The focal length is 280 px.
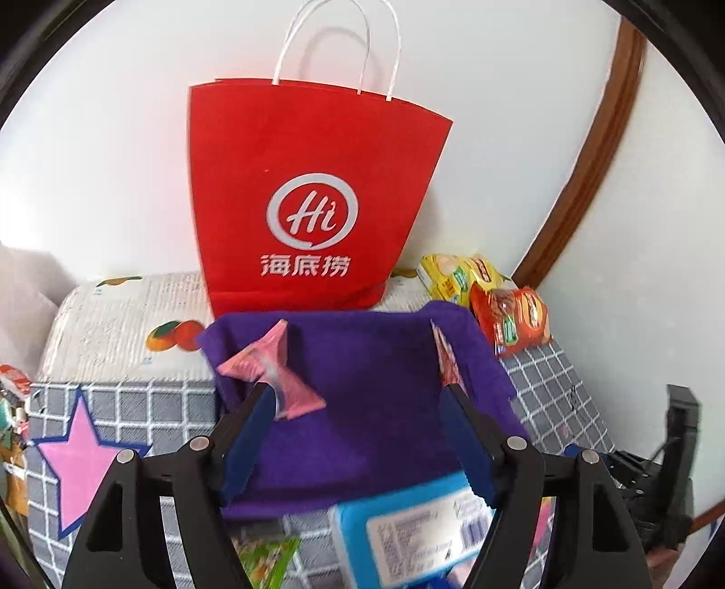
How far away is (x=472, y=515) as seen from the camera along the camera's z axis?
17.9cm

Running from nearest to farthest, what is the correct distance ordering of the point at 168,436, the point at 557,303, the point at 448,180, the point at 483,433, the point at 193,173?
1. the point at 483,433
2. the point at 193,173
3. the point at 168,436
4. the point at 448,180
5. the point at 557,303

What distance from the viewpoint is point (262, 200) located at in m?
0.219

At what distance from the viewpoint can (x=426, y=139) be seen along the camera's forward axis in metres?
0.210

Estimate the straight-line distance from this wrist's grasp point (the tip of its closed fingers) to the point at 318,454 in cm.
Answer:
15.9

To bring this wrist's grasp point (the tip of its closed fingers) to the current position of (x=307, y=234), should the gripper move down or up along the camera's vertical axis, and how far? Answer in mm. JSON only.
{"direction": "up", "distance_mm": 113}

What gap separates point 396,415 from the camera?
0.968ft

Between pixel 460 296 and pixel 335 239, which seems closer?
pixel 335 239

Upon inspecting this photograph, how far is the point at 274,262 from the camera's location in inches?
11.01

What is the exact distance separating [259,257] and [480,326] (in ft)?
1.026

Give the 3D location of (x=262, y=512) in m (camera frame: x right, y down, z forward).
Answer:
(-0.075, 0.157, 0.171)

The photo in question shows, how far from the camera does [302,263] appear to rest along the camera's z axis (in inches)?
11.43

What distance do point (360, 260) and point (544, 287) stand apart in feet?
1.891

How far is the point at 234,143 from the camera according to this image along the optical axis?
0.171 m

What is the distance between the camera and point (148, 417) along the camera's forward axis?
0.214 m

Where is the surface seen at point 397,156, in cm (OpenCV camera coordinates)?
(3.6, -14.0, 21.8)

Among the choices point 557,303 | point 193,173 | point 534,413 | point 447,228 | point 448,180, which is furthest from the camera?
point 557,303

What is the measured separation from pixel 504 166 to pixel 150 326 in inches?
23.92

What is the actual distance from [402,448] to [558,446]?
26.1 centimetres

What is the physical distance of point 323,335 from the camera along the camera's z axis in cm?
32.7

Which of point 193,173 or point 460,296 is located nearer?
point 193,173

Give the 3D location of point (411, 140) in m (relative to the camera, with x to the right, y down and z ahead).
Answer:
(0.047, -0.153, 0.208)

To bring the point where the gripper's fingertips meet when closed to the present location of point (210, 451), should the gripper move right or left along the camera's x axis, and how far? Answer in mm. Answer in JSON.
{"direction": "left", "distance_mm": 43}

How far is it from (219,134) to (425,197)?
0.331 m

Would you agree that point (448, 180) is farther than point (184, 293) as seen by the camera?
Yes

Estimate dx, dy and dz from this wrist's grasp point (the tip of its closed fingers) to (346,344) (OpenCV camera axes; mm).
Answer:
(-13, 2, 205)

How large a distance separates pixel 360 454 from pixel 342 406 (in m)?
0.057
